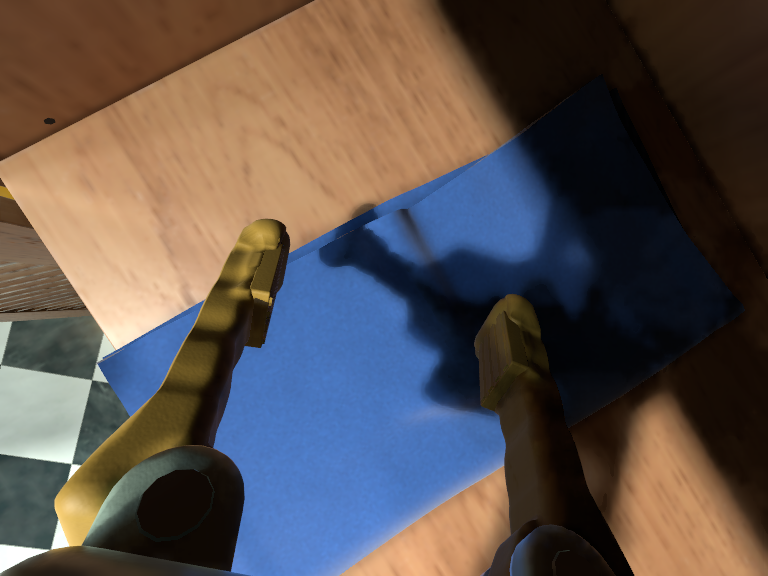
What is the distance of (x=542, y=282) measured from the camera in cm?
19.5

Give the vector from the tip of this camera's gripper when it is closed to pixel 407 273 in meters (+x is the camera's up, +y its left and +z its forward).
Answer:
(0.009, -0.010, 0.040)

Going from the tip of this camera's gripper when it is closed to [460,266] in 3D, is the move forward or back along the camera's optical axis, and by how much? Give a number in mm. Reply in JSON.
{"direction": "forward", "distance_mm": 54}

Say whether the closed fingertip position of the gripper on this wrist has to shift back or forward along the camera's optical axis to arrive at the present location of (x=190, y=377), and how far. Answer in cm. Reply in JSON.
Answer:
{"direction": "back", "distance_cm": 6.8}

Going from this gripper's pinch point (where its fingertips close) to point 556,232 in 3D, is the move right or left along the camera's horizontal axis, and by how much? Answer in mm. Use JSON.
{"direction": "right", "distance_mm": 96}

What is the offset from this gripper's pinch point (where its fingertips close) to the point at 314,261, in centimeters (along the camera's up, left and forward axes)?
(1.5, 3.8, 4.3)

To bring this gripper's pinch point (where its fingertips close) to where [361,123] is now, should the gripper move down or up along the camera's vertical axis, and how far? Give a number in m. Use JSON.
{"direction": "up", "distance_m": 0.094}

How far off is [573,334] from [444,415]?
3.40 inches

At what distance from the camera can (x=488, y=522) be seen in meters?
0.197

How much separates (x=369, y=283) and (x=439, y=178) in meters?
0.072

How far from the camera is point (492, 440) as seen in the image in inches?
7.39

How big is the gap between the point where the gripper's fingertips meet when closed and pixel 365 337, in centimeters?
5.4

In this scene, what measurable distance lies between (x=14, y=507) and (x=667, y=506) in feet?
4.384

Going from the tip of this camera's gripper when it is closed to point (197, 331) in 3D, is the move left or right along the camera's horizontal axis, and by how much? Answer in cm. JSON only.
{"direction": "left", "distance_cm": 4.5}

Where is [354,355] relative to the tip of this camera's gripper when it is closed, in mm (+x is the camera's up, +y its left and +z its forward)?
(-34, 18, 45)

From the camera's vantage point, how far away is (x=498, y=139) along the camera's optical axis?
0.669 feet

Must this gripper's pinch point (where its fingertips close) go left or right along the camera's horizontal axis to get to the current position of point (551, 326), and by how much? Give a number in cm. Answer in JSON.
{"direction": "right", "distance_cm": 9.2}

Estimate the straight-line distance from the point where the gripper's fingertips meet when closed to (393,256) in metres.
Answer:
0.042

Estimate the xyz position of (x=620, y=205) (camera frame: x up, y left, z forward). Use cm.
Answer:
(4.8, -13.8, 20.2)

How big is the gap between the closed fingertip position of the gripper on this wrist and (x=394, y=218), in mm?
49
